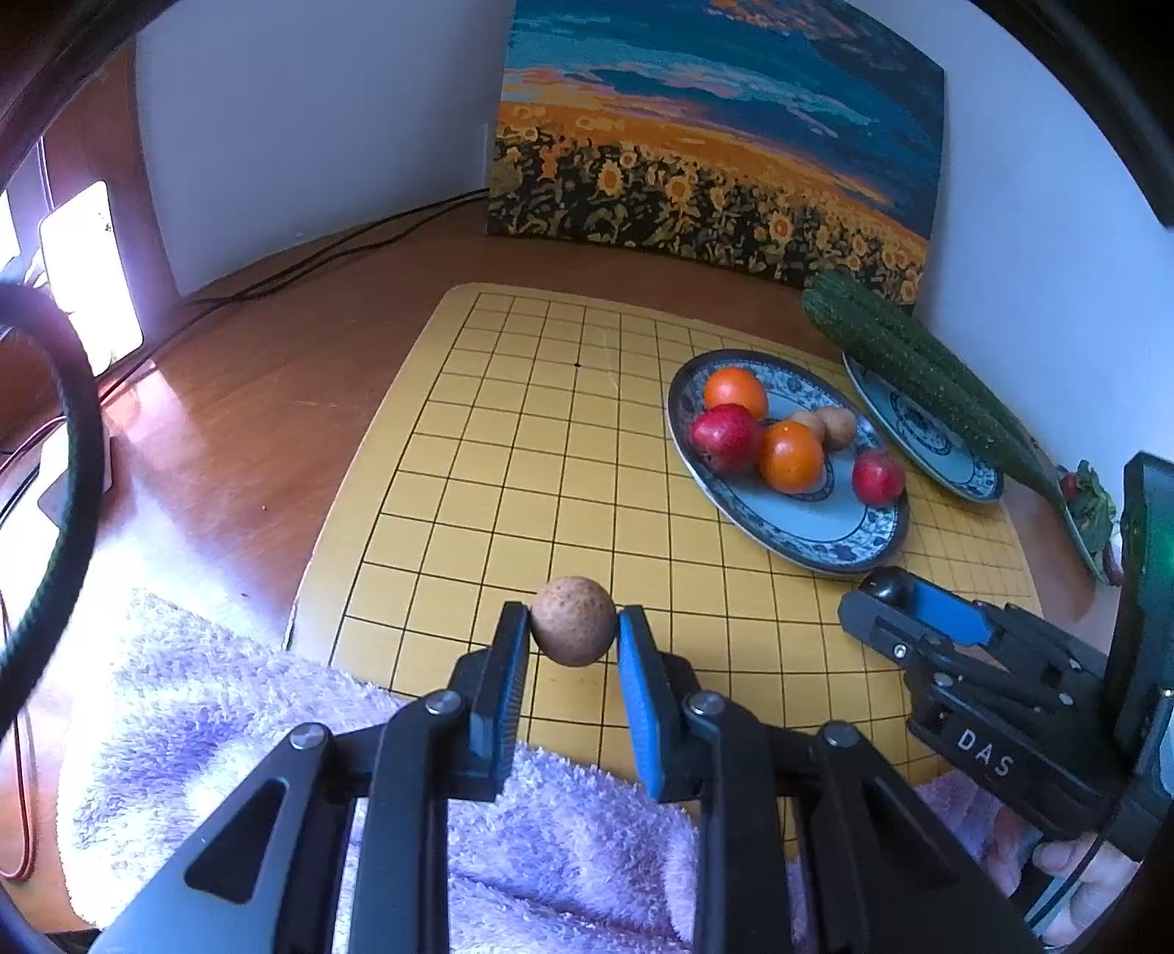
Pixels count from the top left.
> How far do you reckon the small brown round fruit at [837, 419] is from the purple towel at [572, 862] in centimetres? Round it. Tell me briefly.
They're about 23 cm apart.
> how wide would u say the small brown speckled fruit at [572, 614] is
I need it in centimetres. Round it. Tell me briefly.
Around 2 cm, I'd say.
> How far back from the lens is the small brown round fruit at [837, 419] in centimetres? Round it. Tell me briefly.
21 cm.
